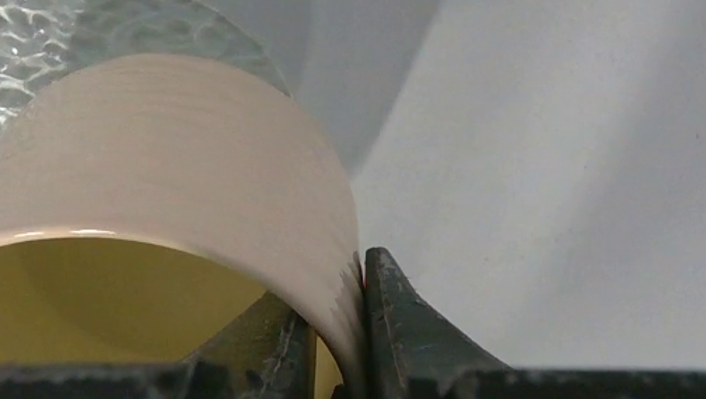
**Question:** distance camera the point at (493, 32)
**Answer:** about 21.0 cm

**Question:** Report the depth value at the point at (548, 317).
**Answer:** about 25.9 cm

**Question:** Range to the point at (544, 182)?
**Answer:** about 23.6 cm

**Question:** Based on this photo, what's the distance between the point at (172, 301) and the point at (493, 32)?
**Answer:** about 13.9 cm

